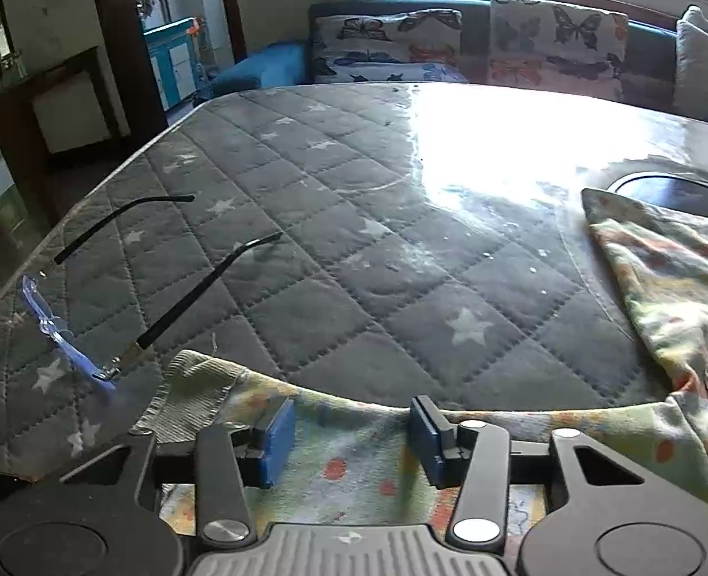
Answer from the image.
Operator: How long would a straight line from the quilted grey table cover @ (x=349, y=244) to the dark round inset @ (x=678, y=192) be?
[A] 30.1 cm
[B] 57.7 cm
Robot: [A]
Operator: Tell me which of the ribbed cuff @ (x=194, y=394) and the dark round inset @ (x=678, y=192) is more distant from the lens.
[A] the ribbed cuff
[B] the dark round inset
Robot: [B]
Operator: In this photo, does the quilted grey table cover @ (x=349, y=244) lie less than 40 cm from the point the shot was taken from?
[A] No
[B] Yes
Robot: [B]
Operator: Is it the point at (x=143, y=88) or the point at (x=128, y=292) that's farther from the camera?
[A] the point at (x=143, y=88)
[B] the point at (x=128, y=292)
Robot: [A]
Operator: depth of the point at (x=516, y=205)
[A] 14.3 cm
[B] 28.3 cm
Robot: [B]
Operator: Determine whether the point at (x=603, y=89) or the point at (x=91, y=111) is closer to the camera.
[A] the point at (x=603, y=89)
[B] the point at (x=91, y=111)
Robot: [A]
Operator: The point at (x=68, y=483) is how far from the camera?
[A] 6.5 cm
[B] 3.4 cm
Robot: [A]
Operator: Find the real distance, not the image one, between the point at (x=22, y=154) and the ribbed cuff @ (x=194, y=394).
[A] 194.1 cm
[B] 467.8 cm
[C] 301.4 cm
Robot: [C]
